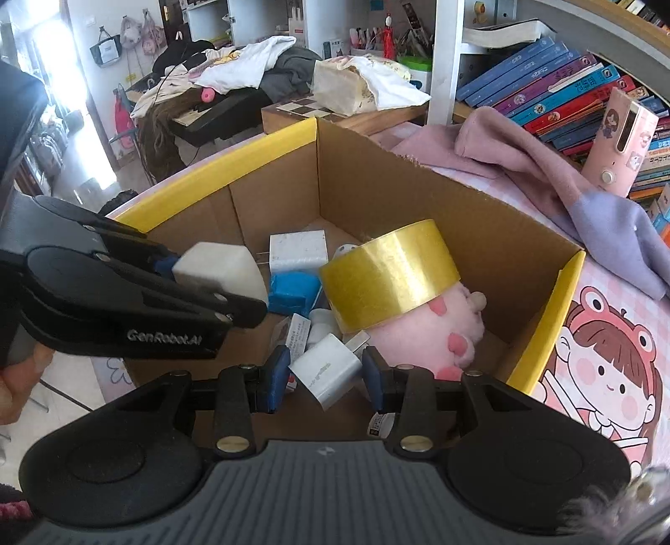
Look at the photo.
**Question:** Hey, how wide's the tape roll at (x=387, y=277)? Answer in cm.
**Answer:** 4.2

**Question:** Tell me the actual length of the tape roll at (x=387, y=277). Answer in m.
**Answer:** 0.079

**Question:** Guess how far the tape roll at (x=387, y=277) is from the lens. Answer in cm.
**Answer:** 16.4

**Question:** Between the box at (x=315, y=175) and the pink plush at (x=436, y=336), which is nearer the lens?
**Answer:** pink plush

